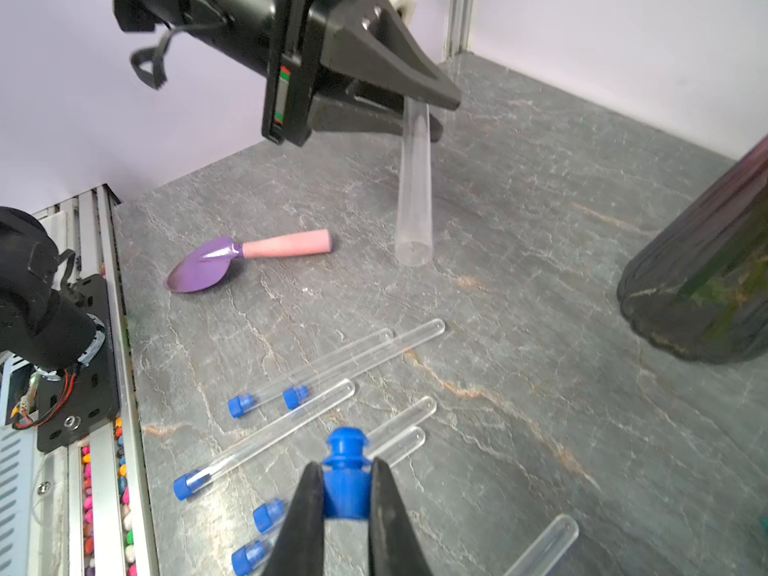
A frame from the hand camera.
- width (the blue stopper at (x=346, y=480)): 12 millimeters
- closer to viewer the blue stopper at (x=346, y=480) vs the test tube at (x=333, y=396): The blue stopper
